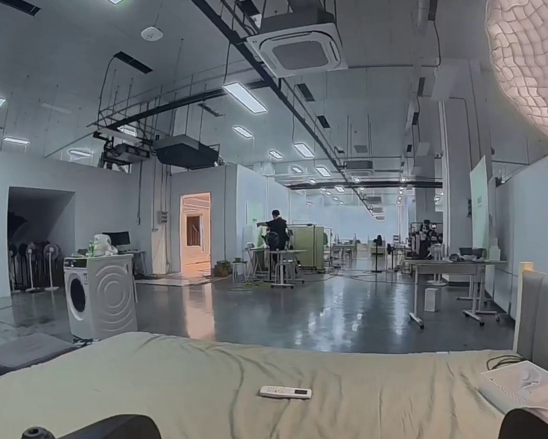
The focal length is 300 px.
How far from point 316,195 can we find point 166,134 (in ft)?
14.329

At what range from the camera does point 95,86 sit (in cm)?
648.7

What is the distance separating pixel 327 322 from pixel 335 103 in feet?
20.401

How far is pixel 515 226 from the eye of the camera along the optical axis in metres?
2.798

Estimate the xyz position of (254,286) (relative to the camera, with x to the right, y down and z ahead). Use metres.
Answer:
(-0.430, 1.372, 6.090)

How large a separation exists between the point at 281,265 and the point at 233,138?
4005 millimetres

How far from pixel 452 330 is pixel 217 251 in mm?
6110

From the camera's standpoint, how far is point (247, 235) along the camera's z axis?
303.09 inches

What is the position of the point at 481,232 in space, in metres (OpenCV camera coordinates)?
(2.909, 0.076, 3.547)

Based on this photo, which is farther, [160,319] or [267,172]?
[267,172]

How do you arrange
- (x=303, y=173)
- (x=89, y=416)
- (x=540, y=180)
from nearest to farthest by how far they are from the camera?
(x=89, y=416), (x=540, y=180), (x=303, y=173)

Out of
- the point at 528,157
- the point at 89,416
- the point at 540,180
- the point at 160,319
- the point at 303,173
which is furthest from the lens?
the point at 303,173

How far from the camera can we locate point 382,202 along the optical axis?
698.6cm

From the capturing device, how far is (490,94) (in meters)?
5.314

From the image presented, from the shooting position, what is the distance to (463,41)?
15.231 feet

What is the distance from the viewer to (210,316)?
3.898 meters

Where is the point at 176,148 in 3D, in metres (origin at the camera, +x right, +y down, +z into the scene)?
(-2.436, -1.794, 7.198)

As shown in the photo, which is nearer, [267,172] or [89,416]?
[89,416]

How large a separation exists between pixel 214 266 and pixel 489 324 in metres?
6.278

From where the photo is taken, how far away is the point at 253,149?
8319 mm

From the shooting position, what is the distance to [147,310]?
13.974 feet

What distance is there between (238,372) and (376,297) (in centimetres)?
418.0
